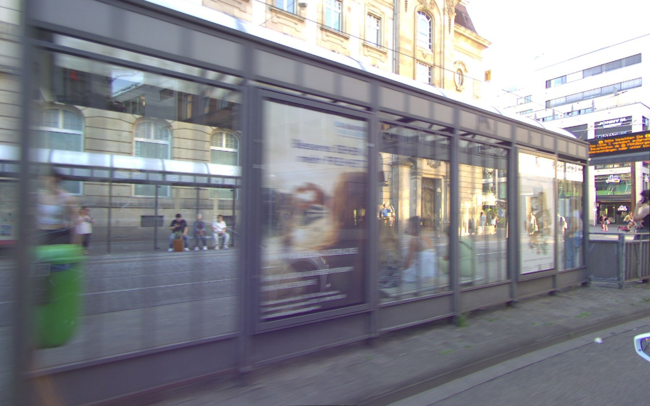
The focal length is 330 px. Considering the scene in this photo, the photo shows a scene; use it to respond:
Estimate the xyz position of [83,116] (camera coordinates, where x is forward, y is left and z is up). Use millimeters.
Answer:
(1907, 1397, 488)

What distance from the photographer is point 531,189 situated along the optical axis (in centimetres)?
510

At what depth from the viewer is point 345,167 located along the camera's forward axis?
10.5ft

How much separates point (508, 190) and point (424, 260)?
5.57ft

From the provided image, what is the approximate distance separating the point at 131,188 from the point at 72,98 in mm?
13593

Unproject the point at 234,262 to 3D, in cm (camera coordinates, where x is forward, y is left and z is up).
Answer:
(922, 257, -150)

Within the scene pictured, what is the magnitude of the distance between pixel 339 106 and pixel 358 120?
0.24 metres

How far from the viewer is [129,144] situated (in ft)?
49.0

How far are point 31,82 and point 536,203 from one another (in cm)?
595

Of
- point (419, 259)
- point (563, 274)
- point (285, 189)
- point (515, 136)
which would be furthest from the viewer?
point (563, 274)

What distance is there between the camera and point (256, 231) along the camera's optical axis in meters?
2.55

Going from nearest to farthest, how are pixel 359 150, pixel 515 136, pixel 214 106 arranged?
pixel 359 150 → pixel 214 106 → pixel 515 136

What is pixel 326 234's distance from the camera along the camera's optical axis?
302 cm

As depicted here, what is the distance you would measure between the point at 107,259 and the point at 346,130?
868 cm

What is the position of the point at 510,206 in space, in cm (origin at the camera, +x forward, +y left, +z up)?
(479, -263, -1)

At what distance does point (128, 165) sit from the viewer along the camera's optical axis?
9989 millimetres

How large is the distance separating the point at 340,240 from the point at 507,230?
9.41 feet

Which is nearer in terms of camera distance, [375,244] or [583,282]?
[375,244]

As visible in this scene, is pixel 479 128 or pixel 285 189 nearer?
pixel 285 189

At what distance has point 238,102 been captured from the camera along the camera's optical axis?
2.50m

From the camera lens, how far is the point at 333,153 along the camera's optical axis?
3112mm

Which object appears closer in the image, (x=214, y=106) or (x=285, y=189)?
(x=285, y=189)

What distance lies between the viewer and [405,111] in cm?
354
